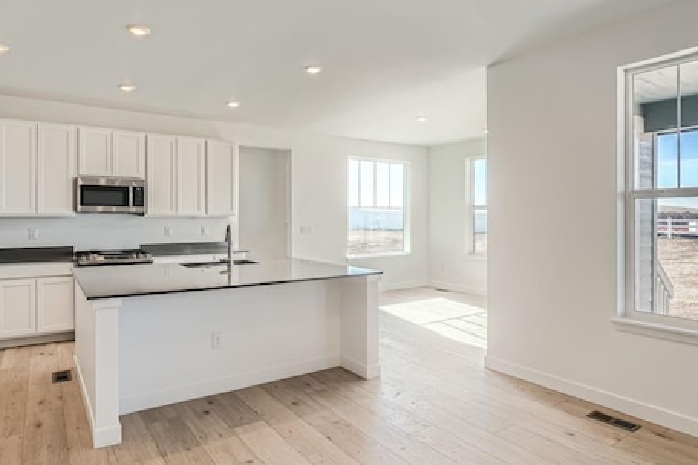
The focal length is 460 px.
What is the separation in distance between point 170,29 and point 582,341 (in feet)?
11.6

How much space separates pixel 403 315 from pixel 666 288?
3.27 m

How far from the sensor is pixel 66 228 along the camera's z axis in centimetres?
502

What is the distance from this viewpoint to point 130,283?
2.85 metres

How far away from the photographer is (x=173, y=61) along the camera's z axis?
367 cm

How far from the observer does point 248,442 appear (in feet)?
8.82

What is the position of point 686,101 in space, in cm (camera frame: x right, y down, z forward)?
(209, -82, 292)

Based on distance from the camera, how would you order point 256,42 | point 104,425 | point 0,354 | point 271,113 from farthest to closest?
1. point 271,113
2. point 0,354
3. point 256,42
4. point 104,425

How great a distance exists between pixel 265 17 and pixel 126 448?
2.68 metres

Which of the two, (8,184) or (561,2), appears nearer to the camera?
(561,2)

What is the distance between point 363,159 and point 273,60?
13.3 ft

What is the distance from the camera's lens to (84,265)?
4447mm

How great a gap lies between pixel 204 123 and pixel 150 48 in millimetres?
2578

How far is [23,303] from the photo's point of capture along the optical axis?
4392 millimetres

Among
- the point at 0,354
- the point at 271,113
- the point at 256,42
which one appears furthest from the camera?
the point at 271,113

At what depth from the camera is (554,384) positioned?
3506 mm

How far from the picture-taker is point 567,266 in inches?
134

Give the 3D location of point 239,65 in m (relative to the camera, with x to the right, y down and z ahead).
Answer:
(-0.91, -1.40, 3.78)

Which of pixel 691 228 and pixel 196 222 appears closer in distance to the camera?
pixel 691 228

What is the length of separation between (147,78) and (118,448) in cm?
305

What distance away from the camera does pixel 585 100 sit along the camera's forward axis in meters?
3.24

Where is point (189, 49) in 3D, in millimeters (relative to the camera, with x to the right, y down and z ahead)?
(-1205, -1377, 3402)

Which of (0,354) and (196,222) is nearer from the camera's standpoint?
(0,354)
